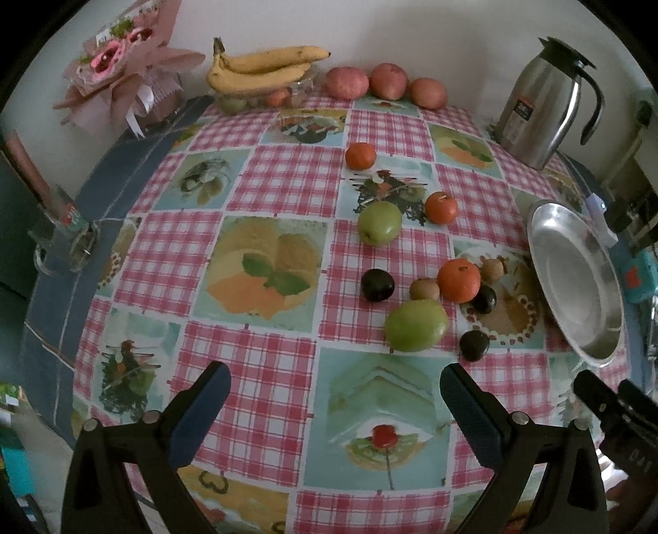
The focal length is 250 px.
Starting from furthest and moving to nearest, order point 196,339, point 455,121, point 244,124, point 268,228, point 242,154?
point 455,121, point 244,124, point 242,154, point 268,228, point 196,339

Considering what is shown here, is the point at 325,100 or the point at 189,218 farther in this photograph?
the point at 325,100

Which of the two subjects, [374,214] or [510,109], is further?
[510,109]

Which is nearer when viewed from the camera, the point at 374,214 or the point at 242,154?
the point at 374,214

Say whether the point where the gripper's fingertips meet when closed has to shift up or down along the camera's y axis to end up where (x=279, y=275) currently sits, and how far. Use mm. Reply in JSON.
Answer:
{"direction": "up", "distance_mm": 47}

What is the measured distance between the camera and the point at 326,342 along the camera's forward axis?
20.0 cm

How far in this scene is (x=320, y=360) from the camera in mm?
194

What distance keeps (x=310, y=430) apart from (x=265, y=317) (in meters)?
0.100

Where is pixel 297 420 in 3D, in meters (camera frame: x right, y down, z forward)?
(-0.027, 0.100, 0.173)

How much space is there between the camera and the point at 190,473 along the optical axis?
0.145 metres

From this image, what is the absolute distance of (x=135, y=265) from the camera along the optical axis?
227 millimetres

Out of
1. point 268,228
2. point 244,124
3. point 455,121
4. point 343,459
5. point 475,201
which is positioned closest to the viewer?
point 343,459

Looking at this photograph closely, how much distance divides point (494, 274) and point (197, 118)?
54.1cm

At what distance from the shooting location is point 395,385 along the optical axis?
187mm

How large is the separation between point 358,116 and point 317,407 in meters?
0.397

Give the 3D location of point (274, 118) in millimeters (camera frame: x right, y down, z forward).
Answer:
(-94, -272, 329)

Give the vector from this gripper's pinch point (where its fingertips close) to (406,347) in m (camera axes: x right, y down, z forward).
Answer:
(0.054, 0.009, 0.050)

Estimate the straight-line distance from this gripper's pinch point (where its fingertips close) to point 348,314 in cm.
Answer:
8.2

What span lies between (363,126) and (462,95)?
278 mm

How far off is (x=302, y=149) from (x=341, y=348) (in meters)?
0.255

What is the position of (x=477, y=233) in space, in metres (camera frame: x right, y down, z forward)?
(0.163, -0.064, 0.249)

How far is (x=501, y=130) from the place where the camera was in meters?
0.319

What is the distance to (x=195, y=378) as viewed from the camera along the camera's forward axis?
18.4cm

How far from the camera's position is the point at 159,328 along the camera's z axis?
200 millimetres

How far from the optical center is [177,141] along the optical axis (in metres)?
0.321

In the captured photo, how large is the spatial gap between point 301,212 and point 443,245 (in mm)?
151

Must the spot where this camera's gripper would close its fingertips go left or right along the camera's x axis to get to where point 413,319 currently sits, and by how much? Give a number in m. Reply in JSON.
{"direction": "right", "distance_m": 0.059}
